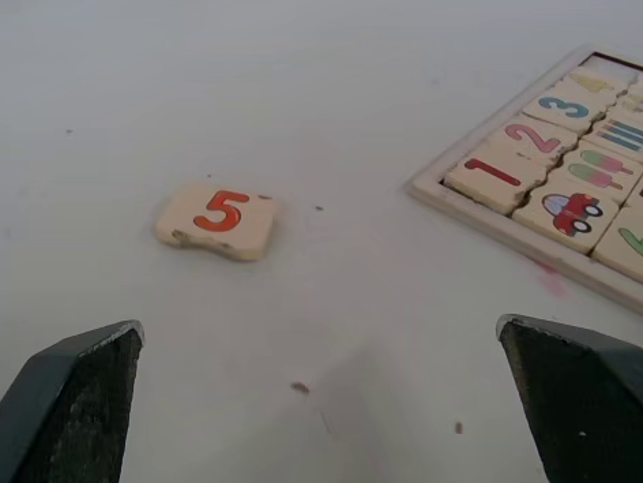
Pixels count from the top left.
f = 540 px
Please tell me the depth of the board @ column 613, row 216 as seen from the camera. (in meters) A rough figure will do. 0.19m.
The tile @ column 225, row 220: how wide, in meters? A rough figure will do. 0.04m.
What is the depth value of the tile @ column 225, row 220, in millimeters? 170mm.
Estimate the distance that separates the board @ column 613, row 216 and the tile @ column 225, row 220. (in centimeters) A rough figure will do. 14cm.
